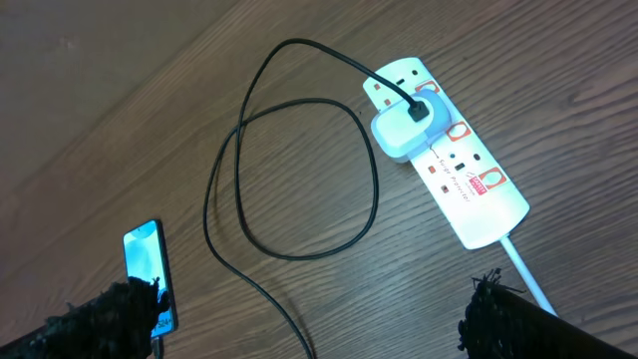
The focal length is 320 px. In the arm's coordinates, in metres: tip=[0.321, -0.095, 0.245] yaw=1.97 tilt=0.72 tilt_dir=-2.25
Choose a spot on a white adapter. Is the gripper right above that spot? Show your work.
White adapter: pixel (483, 204)
Going straight down, the gripper lands at: (413, 259)
Error right in the picture ≈ 0.067 m
Error up in the picture ≈ 0.050 m
Picture right, in the arm's axes = (cos(yaw), sin(yaw)) = (cos(1.97), sin(1.97)) = (-0.389, 0.921)
Picture up, in the arm's axes = (-sin(yaw), cos(yaw)) = (-0.921, -0.389)
Move = error right · picture right + error up · picture up = 0.067 · (-0.389, 0.921) + 0.050 · (-0.921, -0.389) = (-0.072, 0.042) m
New position = tip + move = (0.321, -0.095) + (-0.072, 0.042) = (0.249, -0.053) m
Length of the move = √((-0.072)² + 0.042²) = 0.083 m
Lined up (within 0.02 m)? 0.083 ≥ 0.02, so no
